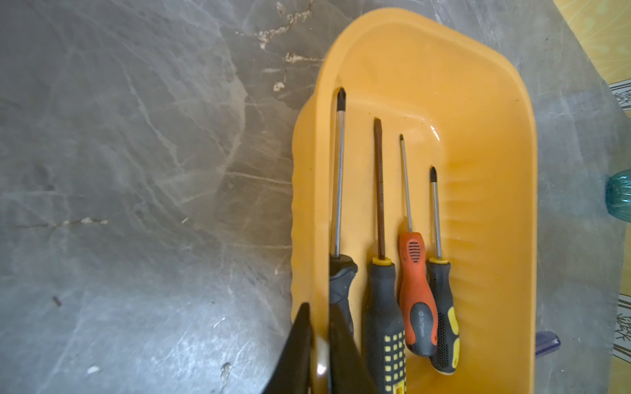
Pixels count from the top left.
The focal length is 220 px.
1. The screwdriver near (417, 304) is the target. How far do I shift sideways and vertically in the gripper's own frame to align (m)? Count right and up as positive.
[0.074, -0.055]
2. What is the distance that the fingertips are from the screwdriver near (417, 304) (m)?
0.104
